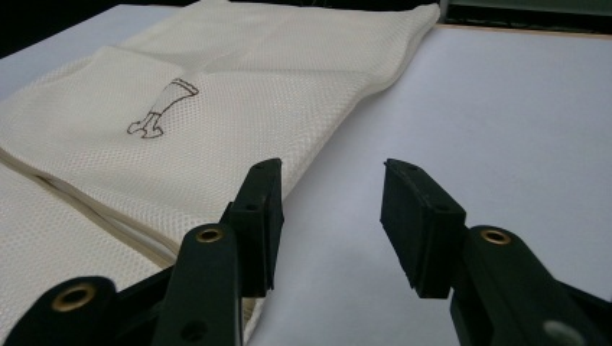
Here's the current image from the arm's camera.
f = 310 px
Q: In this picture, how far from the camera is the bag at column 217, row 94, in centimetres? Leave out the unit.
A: 29.6
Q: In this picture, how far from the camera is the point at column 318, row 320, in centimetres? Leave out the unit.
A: 16.2
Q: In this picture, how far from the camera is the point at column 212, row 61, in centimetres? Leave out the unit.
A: 35.8
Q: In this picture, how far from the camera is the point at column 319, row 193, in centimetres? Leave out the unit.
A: 21.9
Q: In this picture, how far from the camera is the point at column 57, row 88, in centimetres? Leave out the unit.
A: 34.9
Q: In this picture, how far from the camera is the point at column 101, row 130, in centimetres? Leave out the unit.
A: 29.4
